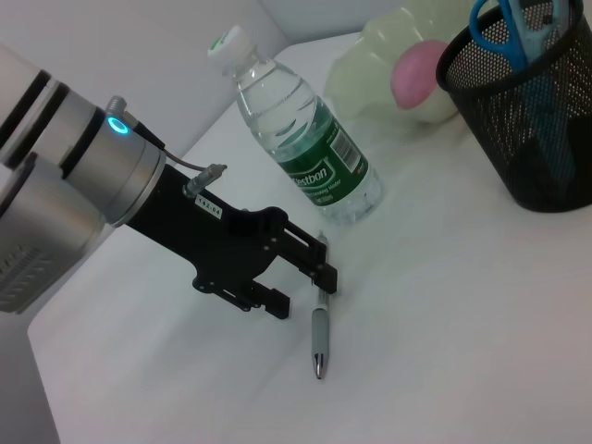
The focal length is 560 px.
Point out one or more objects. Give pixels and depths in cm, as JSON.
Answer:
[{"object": "peach", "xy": [418, 75], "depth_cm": 46.1}, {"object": "bottle", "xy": [301, 139], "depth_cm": 42.0}, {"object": "pen", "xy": [319, 338], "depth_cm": 38.9}]

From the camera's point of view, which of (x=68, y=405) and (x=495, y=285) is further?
(x=68, y=405)

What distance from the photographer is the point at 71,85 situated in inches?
31.25

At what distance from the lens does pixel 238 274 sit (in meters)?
0.377

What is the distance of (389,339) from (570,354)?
0.363ft

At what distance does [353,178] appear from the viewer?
1.463ft

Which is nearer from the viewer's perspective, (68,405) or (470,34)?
(470,34)

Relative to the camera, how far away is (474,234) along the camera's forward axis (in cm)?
37.3

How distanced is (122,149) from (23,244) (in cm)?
7.7

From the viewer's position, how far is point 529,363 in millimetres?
288

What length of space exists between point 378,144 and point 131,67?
0.466 m

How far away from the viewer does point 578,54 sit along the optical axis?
11.15 inches

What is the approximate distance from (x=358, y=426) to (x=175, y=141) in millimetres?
657

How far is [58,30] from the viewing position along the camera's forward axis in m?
0.770

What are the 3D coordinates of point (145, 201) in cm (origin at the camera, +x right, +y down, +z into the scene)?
(-9.1, -1.3, 32.7)

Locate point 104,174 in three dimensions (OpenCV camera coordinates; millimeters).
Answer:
(-108, -27, 309)

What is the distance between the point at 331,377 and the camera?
14.43 inches

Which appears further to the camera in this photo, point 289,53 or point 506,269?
point 289,53
